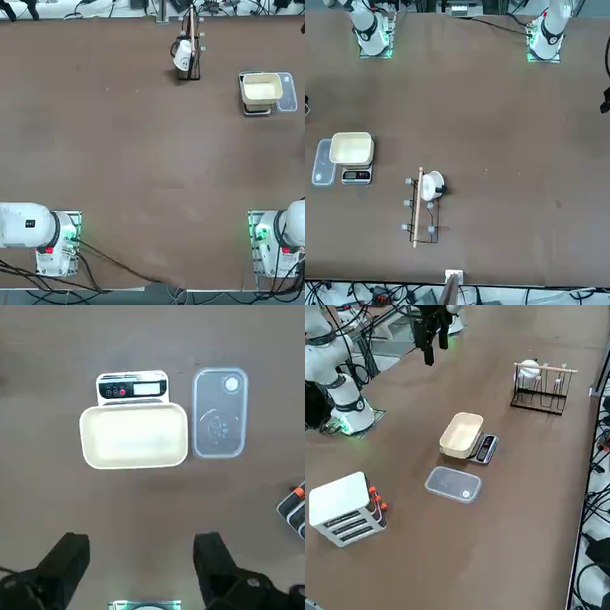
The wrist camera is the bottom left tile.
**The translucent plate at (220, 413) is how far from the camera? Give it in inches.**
20.9 in.

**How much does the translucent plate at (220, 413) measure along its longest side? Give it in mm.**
192 mm.

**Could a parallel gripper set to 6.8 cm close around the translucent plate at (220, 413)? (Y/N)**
N.

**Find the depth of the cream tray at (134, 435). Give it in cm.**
50.3 cm.

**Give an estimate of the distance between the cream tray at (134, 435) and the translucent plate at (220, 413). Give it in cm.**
19.2 cm.

